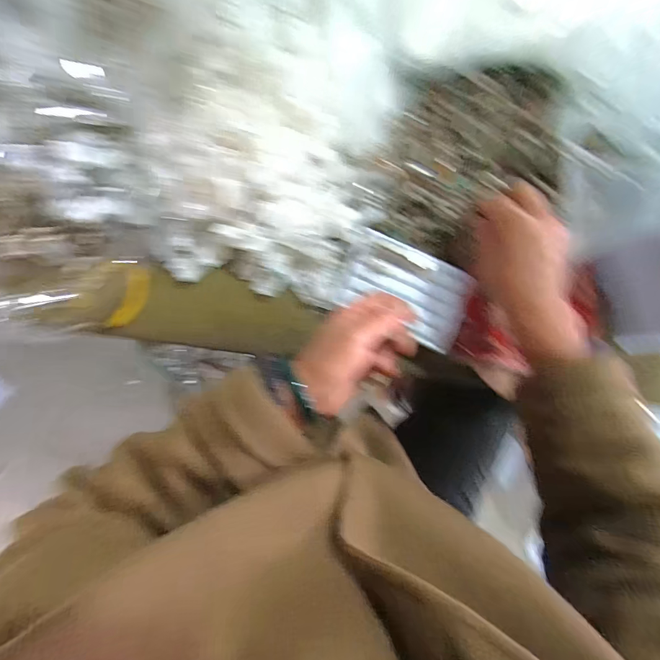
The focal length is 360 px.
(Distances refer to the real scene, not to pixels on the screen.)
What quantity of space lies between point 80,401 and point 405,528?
122.0 cm

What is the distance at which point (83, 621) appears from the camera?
0.15m

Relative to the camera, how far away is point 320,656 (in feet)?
0.54

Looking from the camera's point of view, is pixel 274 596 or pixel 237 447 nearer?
pixel 274 596

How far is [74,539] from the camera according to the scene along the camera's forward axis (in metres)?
0.23

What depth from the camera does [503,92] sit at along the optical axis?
40.9 centimetres

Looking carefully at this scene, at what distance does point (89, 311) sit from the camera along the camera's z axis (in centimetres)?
36.2

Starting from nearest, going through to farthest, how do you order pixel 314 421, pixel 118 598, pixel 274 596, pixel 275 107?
1. pixel 118 598
2. pixel 274 596
3. pixel 275 107
4. pixel 314 421

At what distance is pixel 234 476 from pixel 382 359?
154 millimetres

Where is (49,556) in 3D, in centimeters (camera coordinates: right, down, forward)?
(-17.0, 13.7, 21.7)

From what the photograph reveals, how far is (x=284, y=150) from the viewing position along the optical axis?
359mm

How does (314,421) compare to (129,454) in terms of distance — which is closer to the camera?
(129,454)

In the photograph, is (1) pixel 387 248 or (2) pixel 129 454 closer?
(2) pixel 129 454

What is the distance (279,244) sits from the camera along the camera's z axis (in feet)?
1.28

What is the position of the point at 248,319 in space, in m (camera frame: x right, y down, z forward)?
(-0.091, -0.012, 0.398)

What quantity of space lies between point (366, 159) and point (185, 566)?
382 millimetres

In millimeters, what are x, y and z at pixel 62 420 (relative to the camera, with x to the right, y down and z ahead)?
(-835, 284, 1118)

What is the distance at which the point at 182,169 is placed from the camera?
0.35 m

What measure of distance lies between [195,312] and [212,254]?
6.7 centimetres

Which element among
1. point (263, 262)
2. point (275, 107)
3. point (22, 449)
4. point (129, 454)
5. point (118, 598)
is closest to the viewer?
point (118, 598)

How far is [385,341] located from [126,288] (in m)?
0.28

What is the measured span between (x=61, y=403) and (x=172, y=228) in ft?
3.43

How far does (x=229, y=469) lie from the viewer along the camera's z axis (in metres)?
0.28
